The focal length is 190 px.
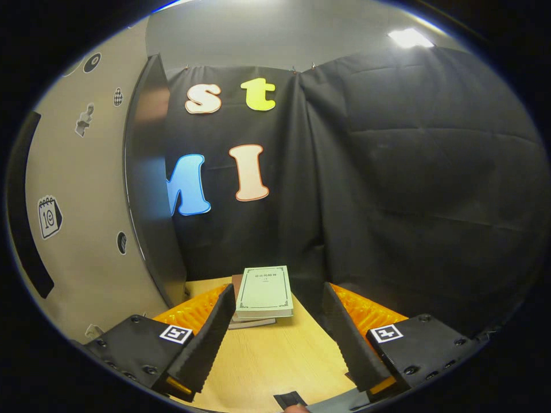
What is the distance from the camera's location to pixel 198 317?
0.267 feet

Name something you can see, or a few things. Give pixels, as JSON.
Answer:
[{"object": "pale green book", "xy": [263, 291]}, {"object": "wooden table", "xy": [266, 367]}]

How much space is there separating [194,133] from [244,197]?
1.310ft

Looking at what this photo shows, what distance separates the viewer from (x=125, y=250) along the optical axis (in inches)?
8.02

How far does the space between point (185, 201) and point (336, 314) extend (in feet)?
2.41

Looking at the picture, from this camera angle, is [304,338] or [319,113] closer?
[304,338]

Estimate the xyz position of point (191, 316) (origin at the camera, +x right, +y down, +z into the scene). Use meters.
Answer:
(-0.050, 0.073, 0.081)

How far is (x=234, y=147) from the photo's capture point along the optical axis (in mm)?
759

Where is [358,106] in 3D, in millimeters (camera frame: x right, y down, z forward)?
(329, -456, 580)

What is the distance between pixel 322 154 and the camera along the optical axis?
76.1cm

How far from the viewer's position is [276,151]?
83.2cm

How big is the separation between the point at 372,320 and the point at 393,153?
638 mm

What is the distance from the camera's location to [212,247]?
787mm

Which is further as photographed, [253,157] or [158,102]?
[253,157]

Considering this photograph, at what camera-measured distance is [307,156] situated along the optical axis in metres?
0.82

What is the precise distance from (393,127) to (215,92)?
790mm

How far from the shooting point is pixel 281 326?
445 millimetres
